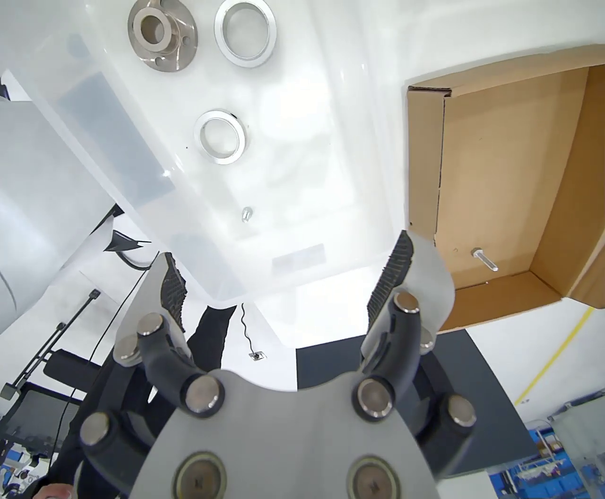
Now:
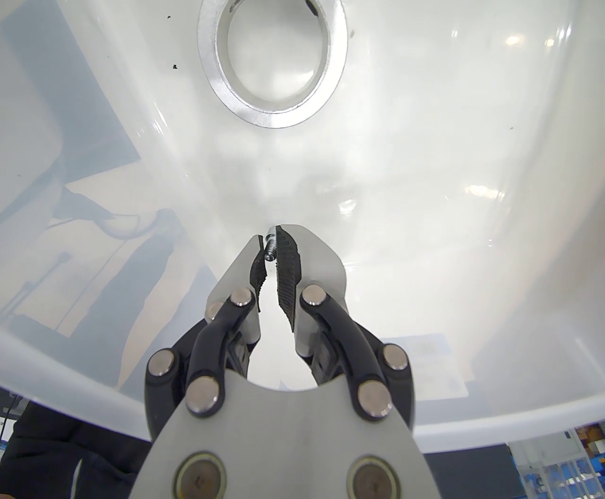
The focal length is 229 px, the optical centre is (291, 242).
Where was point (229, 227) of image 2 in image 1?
[219, 213]
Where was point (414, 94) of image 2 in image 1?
[282, 138]
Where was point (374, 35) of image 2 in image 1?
[258, 121]
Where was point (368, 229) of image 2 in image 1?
[289, 203]
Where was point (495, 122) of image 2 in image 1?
[324, 141]
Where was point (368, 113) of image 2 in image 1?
[267, 149]
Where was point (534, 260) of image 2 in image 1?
[397, 207]
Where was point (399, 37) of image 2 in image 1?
[268, 120]
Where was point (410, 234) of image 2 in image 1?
[312, 202]
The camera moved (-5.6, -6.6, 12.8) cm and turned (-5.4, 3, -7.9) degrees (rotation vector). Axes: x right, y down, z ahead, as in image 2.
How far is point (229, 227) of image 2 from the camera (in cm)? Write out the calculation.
Same point in image 1: (219, 213)
Lens distortion: small
With the camera's turn undone = (219, 213) rotated by (5.4, -3, 7.9) degrees = (211, 179)
Shift in y = 179 - 227 = -48 px
Pixels from centre = 179 - 242 = -63 px
Depth = (focal length * move down - pixels from centre * move ahead) / shift = (229 * (-6.6) - (-63) * 12.8) / (-48) = (-1511.4 - (-806.4)) / (-48) = -705 / (-48) = 14.7 cm
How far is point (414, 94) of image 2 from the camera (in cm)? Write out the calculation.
Same point in image 1: (282, 138)
Lens distortion: too large to triangulate
Estimated depth ~ 9.1 cm
